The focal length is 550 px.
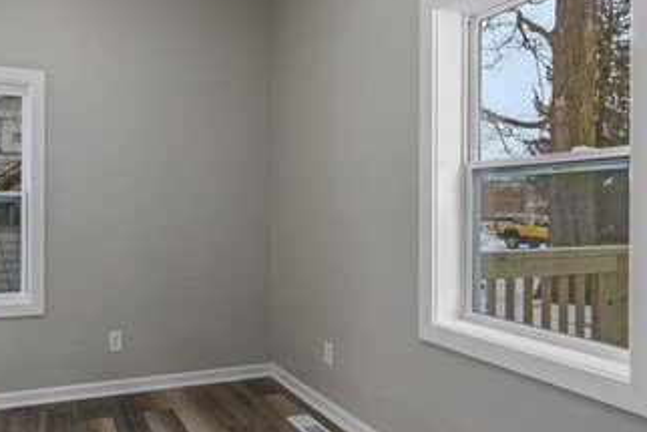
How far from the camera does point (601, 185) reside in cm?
199

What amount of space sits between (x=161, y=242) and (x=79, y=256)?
1.76 ft

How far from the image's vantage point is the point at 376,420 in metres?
2.82

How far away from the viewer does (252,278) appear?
12.7 ft

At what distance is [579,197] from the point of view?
2.08 metres

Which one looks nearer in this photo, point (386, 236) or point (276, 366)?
point (386, 236)

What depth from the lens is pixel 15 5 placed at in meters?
2.99

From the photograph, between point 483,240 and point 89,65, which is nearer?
point 483,240

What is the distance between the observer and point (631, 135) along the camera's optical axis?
1720 millimetres

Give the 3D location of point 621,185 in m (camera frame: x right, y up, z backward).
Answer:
(0.92, 0.10, -1.93)

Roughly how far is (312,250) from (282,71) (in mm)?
1262

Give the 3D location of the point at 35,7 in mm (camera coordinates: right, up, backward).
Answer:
(-1758, 1275, -3052)

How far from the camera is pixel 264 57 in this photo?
3884mm

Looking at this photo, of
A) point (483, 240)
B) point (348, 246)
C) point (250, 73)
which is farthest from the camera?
point (250, 73)

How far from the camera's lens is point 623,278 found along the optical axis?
1.92 metres

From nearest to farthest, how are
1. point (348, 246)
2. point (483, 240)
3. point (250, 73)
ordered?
point (483, 240)
point (348, 246)
point (250, 73)

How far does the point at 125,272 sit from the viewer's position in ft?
11.1

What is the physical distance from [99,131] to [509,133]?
7.73 feet

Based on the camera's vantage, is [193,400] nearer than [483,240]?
No

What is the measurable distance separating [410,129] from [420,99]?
0.49ft

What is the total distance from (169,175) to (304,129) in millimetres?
943

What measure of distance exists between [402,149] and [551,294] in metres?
0.88

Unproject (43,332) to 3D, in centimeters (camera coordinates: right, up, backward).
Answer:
(-172, -72, -312)
